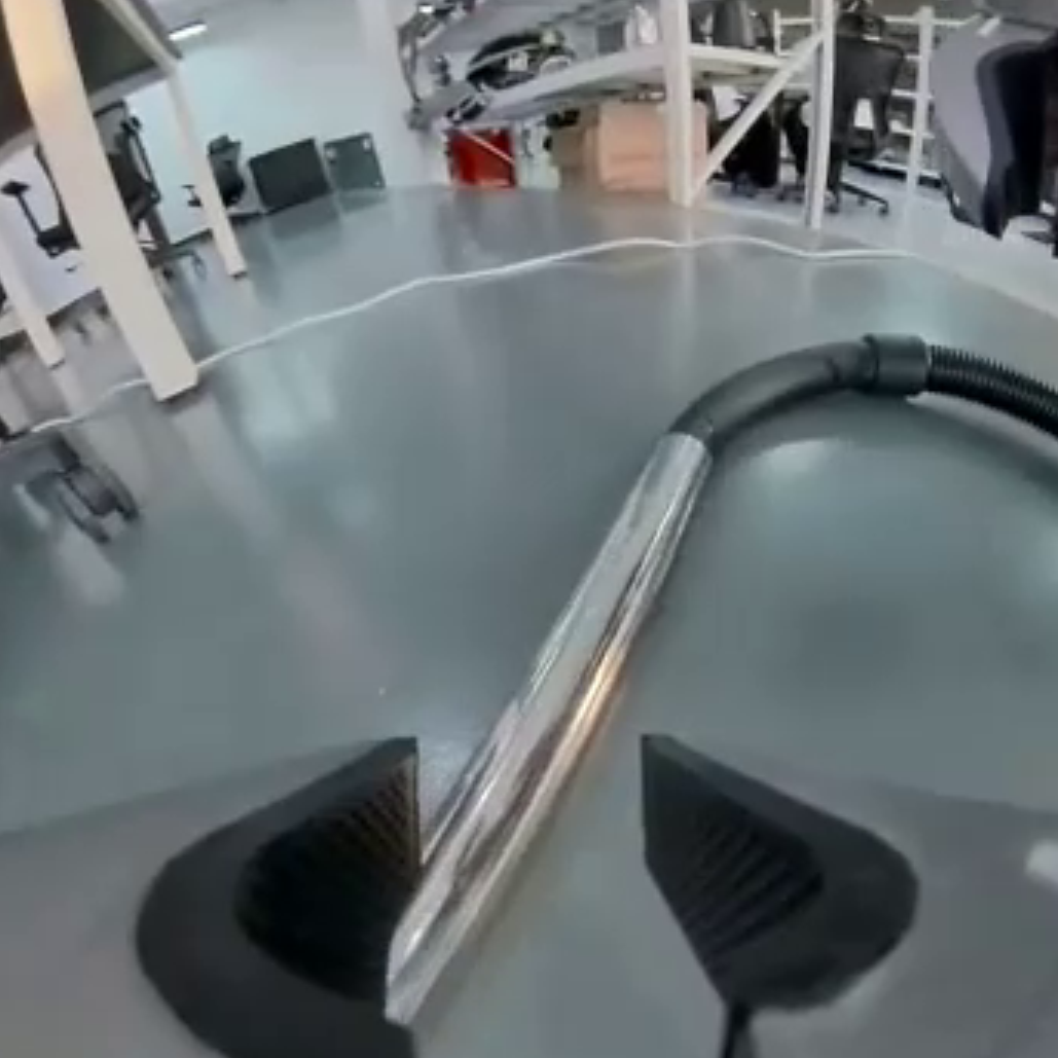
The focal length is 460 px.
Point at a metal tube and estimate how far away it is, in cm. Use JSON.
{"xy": [510, 788], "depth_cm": 15.6}
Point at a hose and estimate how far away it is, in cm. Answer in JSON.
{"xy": [880, 365], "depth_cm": 29.8}
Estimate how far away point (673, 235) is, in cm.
71.4
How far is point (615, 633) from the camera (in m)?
0.200
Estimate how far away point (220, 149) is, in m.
3.645
